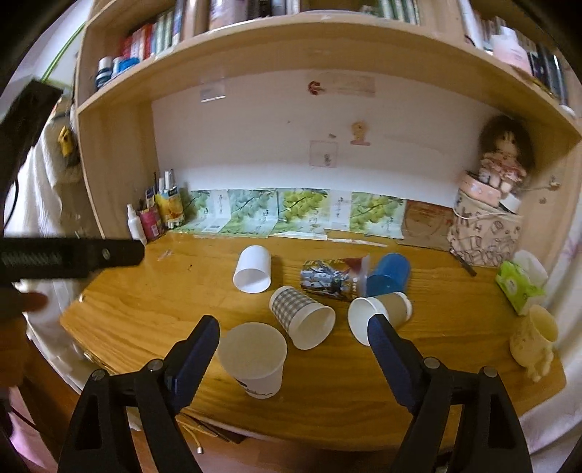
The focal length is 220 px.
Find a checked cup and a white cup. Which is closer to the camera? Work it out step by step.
Checked cup: at (302, 316), depth ≈ 27.8 cm
White cup: at (253, 269), depth ≈ 39.0 cm
Comparison: 27.8 < 39.0
Closer to the camera: checked cup
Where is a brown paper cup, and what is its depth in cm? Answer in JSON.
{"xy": [394, 307], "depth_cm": 29.5}
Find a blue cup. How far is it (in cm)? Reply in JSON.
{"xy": [389, 278], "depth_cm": 34.6}
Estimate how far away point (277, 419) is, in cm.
21.8
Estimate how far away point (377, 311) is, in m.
0.278
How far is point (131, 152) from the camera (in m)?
0.490
